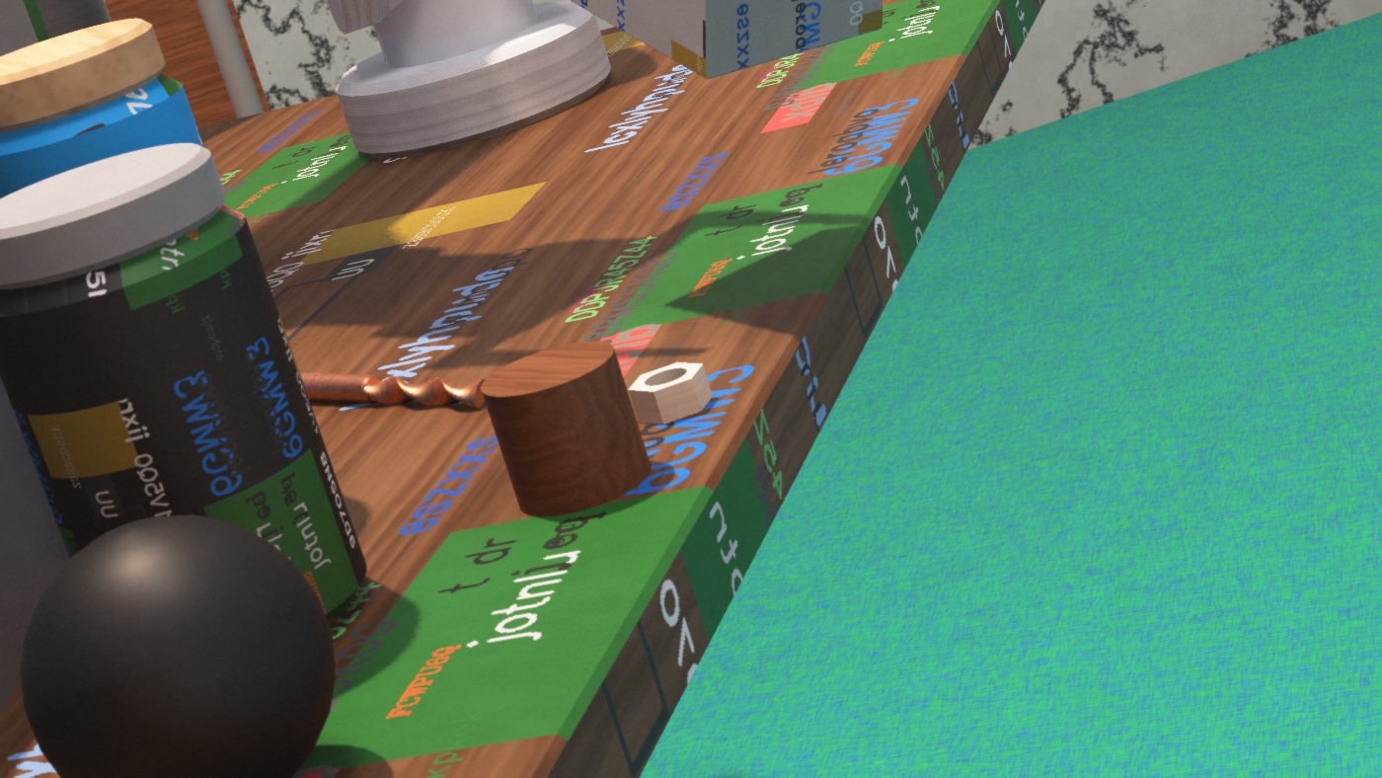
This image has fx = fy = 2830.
camera range gap the nut seen at (670, 393) over the ball seen at (178, 657) (inches)	8.1
range to the cylinder seen at (567, 428) (inches)	28.8
the jar seen at (162, 364) depth (inches)	26.4
more distant: the spot at (178, 75) or the spot at (326, 593)	spot at (178, 75)
Euclidean the nut seen at (670, 393)–the cylinder seen at (567, 428) (inches)	2.4
depth at the spot at (303, 359) (inches)	38.1
camera range to the spot at (1277, 253) (inches)	137.3
further back: the spot at (1301, 468) or the spot at (13, 161)	spot at (1301, 468)
